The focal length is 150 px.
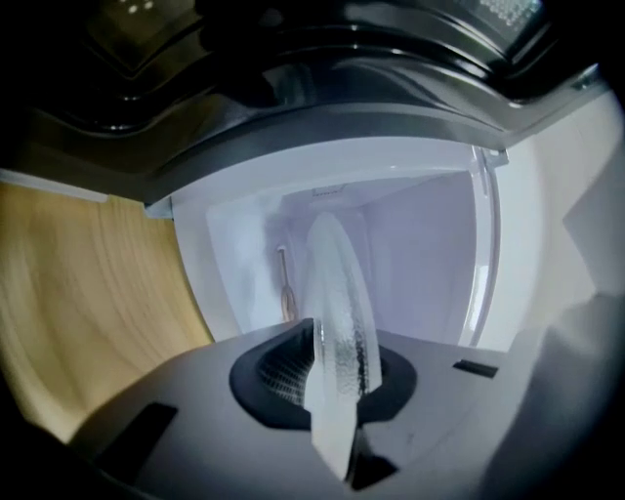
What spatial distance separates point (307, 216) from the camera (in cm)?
27.5

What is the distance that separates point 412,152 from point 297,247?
0.240 m

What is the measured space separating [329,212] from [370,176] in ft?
0.691

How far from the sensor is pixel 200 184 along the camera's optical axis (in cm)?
6.7

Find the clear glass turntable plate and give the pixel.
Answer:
(337, 294)

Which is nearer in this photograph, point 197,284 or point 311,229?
point 197,284

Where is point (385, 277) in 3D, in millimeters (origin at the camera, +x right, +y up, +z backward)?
(144, -62, -280)

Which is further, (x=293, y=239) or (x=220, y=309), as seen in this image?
(x=293, y=239)

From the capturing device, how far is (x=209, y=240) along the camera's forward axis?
0.268ft

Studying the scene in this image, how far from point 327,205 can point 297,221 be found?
0.064 metres

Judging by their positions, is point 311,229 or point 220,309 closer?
point 220,309

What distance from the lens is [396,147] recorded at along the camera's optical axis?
0.066 meters

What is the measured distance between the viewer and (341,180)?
0.078m

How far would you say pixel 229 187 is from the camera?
2.82 inches

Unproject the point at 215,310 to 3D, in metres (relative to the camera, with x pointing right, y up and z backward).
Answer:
(-0.069, -0.044, -0.087)

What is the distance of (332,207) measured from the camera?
27.5 cm

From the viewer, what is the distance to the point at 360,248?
0.325 meters
